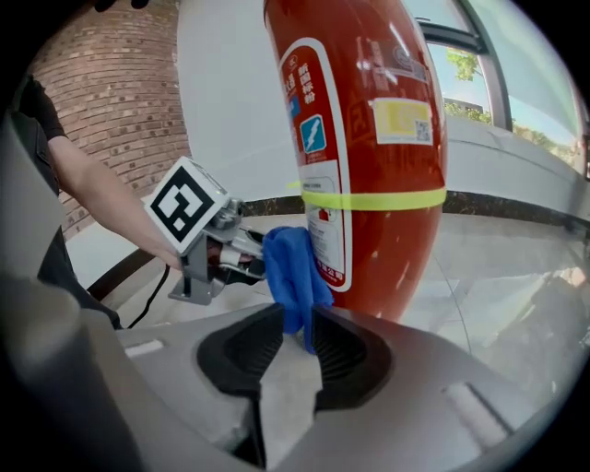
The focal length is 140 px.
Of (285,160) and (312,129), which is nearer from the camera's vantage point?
(312,129)

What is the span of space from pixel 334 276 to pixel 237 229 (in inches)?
4.68

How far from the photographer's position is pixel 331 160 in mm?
73

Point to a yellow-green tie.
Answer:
(369,198)

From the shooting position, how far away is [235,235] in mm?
140

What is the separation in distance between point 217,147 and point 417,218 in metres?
0.990

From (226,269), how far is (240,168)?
2.378 ft

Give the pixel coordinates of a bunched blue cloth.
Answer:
(293, 268)

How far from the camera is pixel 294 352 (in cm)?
16.7

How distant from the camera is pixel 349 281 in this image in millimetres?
102

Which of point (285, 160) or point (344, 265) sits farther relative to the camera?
point (285, 160)

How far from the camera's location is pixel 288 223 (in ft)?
2.025

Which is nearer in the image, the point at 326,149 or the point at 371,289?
the point at 326,149

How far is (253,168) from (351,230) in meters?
0.732

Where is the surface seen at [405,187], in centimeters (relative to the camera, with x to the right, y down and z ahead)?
(5.8, -2.5, 6.1)

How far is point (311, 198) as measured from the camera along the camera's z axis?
0.097 metres

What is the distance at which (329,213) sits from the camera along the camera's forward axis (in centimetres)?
9.0

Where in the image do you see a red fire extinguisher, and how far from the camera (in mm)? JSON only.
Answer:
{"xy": [369, 139], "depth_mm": 57}

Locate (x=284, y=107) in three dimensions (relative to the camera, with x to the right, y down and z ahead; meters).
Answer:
(-0.052, -0.553, 0.477)

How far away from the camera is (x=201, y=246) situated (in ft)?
0.365
